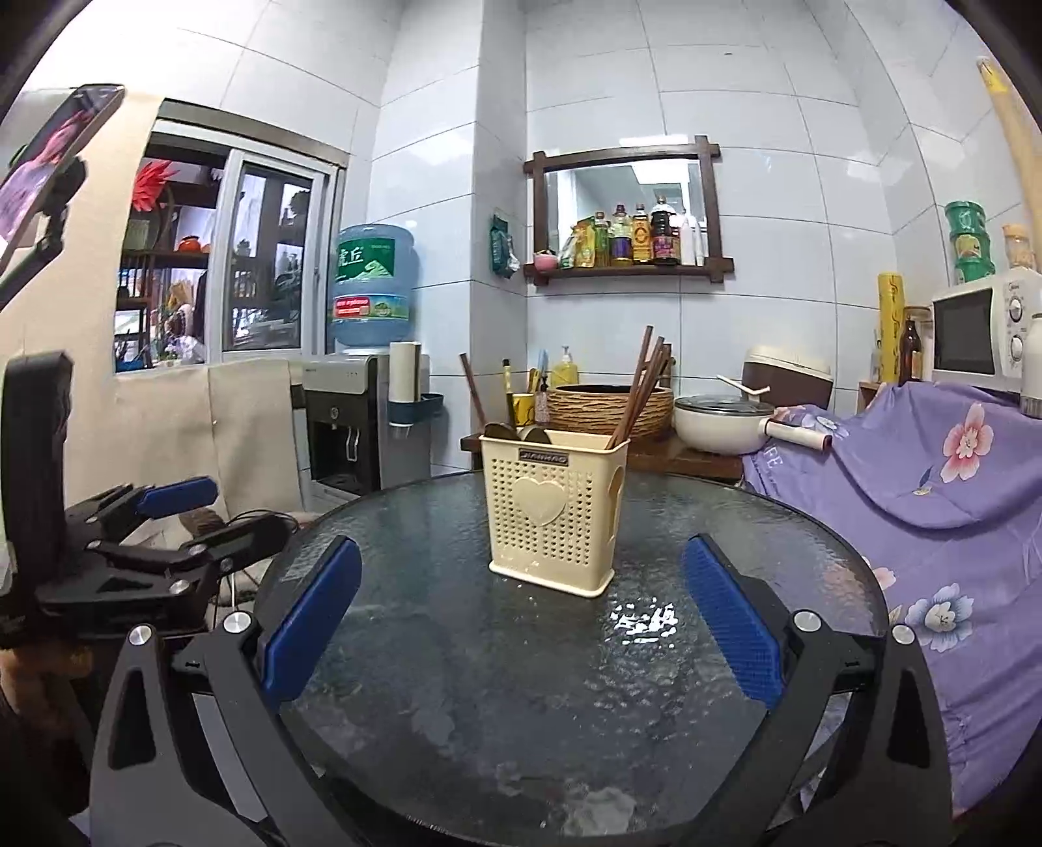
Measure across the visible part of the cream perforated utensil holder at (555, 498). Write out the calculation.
Physical size ≈ 16.9 cm
Opposite edges: (538, 583), (555, 431)
Apparent size = √((555 - 538)² + (583 - 431)²) = 153 px
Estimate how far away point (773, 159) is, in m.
1.028
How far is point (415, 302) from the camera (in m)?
1.287
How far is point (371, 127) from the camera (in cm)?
125.4
